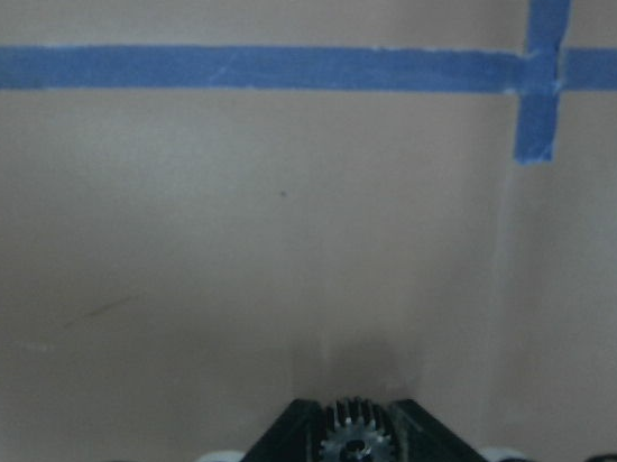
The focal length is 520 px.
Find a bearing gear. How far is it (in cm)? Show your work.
Location: (357, 446)
Endpoints: (322, 442), (392, 442)
Apparent size = 392 - 322 = 70 px
Physical size ≈ 1.9 cm
Depth = focal length × physical size / apparent size = 520 × 1.9 / 70 = 14.1 cm
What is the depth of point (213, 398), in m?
0.15
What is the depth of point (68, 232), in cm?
13.4
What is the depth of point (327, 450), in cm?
13.9
